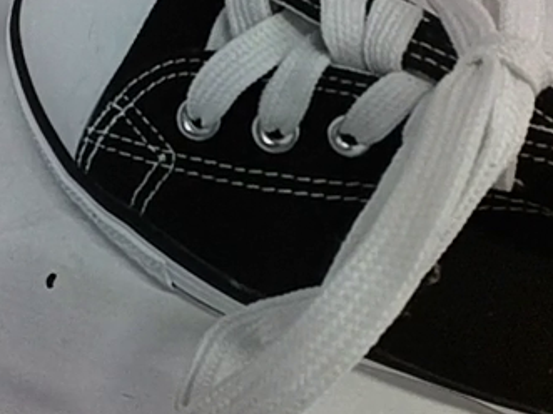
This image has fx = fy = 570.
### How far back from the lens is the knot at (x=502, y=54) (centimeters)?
around 8.1 cm

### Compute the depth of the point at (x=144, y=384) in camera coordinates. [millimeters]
around 145 mm

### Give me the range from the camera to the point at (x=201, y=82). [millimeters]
around 113 mm

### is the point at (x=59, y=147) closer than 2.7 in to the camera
no

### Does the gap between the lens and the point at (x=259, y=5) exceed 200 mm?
no

